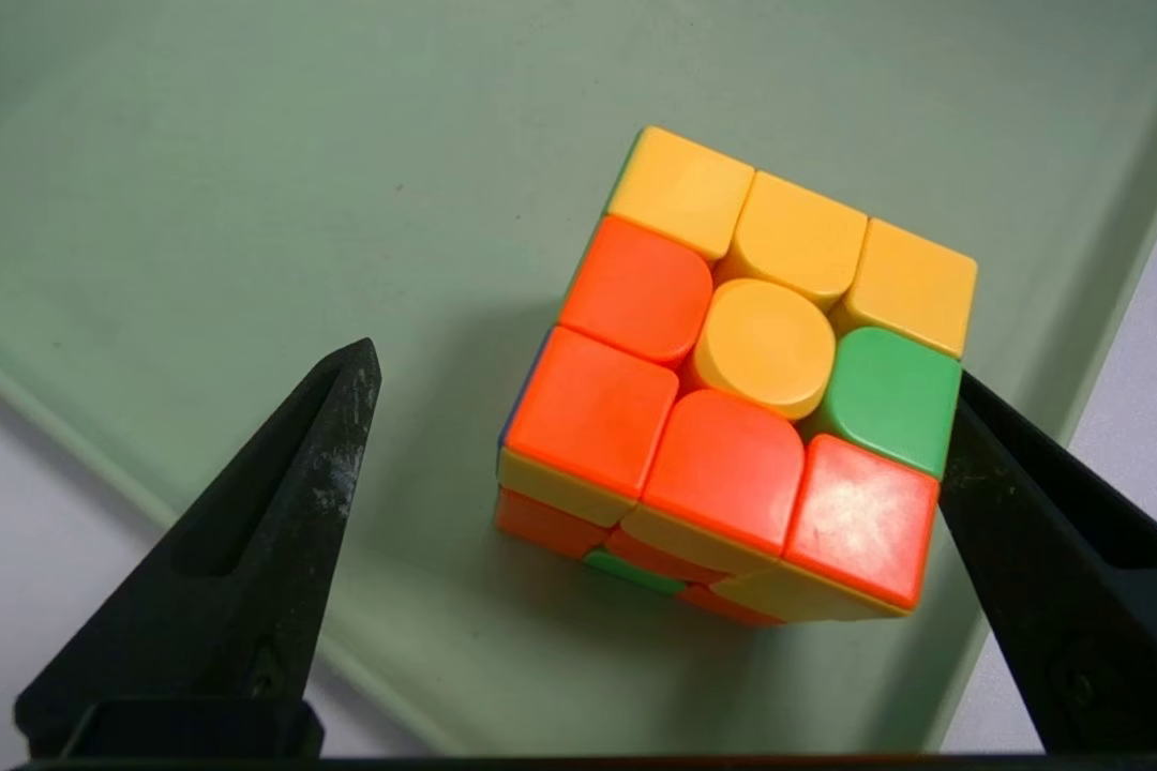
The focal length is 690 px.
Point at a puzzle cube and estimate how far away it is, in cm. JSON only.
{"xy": [742, 387], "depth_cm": 8.9}
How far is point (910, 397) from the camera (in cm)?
9.2
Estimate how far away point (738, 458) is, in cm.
8.6
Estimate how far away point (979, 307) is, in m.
0.167
